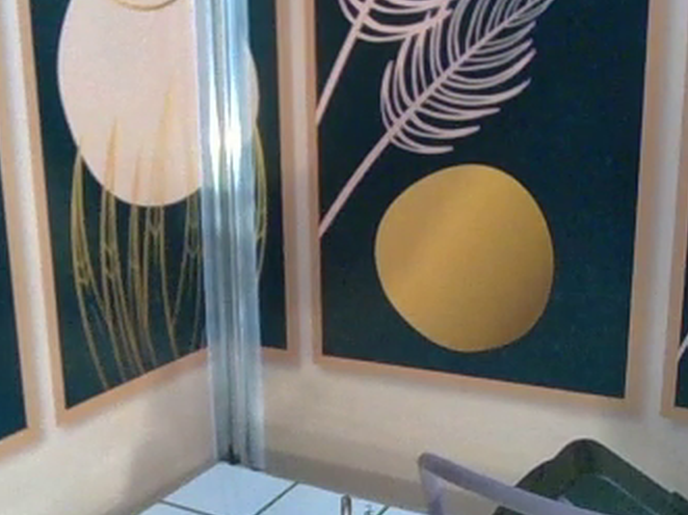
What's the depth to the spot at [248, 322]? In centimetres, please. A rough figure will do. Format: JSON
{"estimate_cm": 90}

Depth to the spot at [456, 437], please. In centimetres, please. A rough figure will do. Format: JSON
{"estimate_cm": 82}

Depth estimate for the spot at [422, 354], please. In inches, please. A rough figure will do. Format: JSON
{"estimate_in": 32}

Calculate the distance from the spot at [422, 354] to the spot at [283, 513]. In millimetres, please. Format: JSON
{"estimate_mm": 207}

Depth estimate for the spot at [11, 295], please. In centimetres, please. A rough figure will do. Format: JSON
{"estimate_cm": 65}

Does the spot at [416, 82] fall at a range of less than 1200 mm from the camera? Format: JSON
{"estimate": true}

